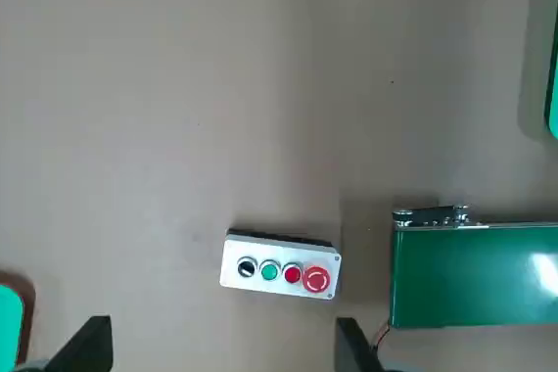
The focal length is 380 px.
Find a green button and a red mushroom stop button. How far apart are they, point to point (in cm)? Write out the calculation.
Green button: at (269, 272), depth ~ 54.1 cm
Red mushroom stop button: at (315, 280), depth ~ 53.4 cm
Gap across the image ~ 6.5 cm
Depth gap = 54.1 - 53.4 = 0.7 cm
Straight-line distance = sqrt(gap across the image**2 + depth gap**2) = sqrt(6.5**2 + 0.7**2) = 6.5 cm
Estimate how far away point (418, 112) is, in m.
0.580
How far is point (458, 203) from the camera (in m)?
0.605
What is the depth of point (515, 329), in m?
0.640
